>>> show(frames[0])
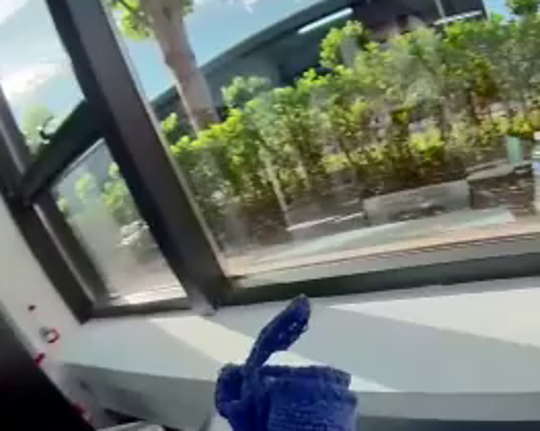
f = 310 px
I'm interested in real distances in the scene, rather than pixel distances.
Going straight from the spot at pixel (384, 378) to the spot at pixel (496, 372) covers 172 millimeters.
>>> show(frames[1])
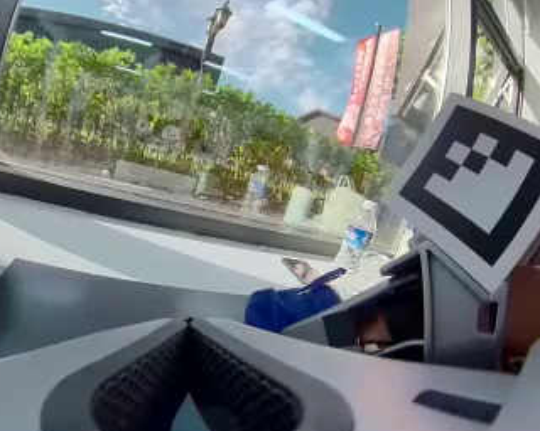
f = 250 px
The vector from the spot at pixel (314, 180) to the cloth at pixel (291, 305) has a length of 809 millimeters.
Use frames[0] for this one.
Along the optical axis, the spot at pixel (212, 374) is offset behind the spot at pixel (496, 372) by 259 millimeters.
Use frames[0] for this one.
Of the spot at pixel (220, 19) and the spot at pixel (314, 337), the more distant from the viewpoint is the spot at pixel (220, 19).
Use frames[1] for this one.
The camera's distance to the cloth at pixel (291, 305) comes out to 194 millimeters.
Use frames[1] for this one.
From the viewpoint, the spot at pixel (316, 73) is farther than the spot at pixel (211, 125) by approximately 122 millimeters.
